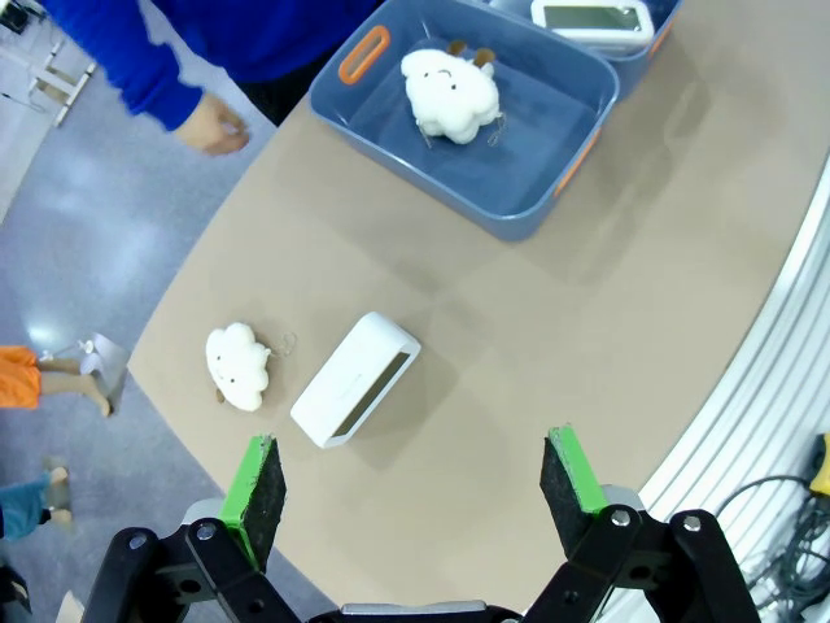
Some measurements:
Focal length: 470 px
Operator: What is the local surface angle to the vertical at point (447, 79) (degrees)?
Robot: about 84 deg
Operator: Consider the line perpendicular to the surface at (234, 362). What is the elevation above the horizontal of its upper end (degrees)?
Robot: about 77 deg
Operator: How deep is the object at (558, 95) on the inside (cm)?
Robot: about 8 centimetres
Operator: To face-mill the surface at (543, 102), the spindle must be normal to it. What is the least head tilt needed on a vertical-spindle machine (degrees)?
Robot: about 1 deg
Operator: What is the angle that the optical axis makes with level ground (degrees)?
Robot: about 73 deg
